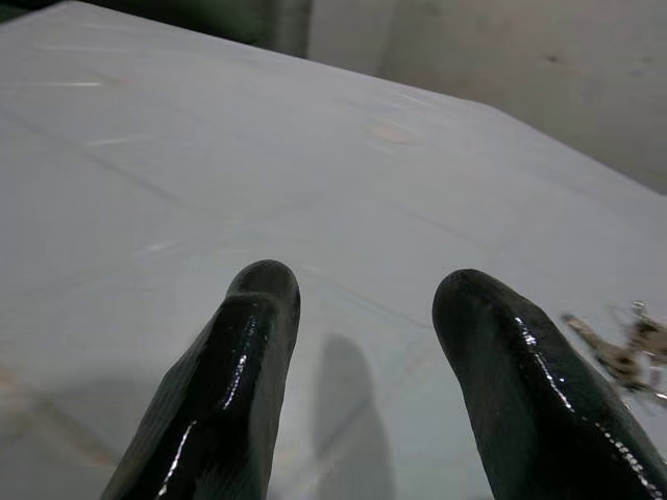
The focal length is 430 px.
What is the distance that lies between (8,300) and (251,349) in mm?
122

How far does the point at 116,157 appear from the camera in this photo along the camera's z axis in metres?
0.25

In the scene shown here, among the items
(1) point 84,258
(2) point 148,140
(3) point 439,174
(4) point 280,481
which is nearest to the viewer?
(4) point 280,481

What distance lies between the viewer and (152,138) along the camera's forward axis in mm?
284

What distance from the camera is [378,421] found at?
0.457 feet

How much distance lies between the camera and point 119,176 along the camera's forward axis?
9.00 inches

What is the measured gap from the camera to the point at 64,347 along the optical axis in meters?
0.13

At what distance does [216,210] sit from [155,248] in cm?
4.8

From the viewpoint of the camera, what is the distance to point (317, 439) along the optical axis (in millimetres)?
128

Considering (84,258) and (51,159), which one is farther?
(51,159)

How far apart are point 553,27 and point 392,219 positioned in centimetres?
88.5

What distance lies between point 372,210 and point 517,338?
21.3 centimetres

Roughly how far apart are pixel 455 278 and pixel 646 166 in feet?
3.12

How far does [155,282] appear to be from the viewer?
166 mm

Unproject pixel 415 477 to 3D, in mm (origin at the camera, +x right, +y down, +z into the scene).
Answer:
(22, 67, 125)

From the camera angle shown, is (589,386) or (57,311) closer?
(589,386)

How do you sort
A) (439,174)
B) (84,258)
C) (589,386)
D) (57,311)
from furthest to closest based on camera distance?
(439,174), (84,258), (57,311), (589,386)

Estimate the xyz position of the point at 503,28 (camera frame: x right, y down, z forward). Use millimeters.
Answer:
(391, -534, 1004)

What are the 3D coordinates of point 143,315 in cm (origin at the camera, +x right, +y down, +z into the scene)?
(-7.0, 2.3, 15.0)

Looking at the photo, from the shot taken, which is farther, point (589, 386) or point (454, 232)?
point (454, 232)

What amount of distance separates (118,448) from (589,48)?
1.05 meters

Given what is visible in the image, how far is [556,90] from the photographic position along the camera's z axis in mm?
894

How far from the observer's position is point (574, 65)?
2.865 feet
